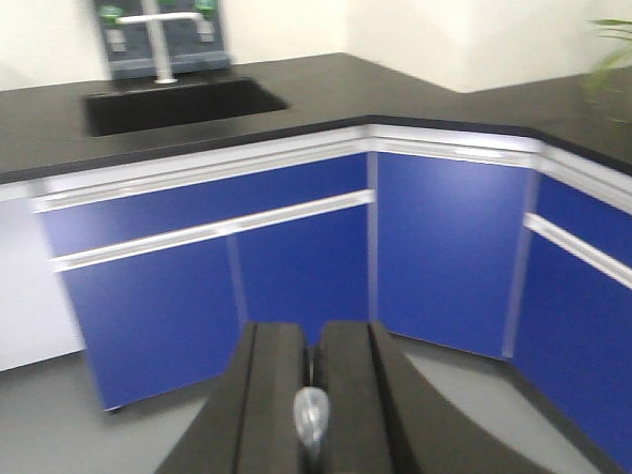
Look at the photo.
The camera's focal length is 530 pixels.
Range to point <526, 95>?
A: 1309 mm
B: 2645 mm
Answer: A
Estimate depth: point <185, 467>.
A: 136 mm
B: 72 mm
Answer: B
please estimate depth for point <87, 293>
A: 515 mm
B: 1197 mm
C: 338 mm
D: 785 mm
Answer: B
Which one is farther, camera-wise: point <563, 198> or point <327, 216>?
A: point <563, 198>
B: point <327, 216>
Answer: B
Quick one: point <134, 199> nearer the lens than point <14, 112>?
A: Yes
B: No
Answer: A
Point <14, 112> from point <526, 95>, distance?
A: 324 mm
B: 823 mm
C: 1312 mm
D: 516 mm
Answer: C
